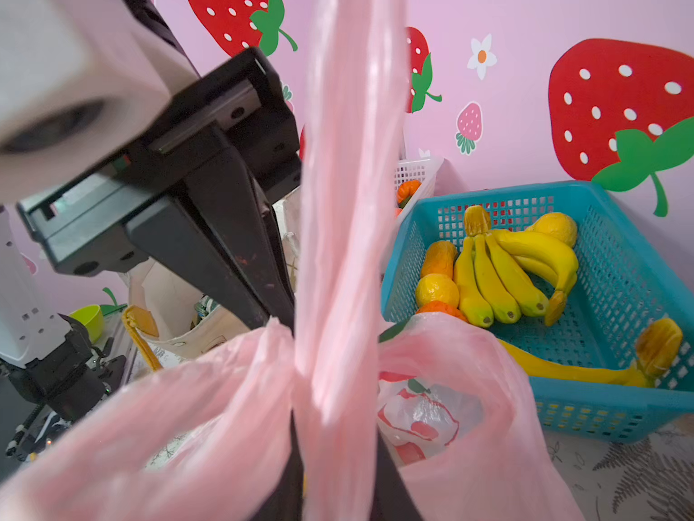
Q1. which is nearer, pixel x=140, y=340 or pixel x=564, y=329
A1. Looks like pixel x=140, y=340.

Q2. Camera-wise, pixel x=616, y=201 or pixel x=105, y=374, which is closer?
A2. Pixel x=616, y=201 is closer.

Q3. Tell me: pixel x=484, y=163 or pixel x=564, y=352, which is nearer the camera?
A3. It's pixel x=564, y=352.

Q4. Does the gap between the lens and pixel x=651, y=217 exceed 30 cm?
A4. yep

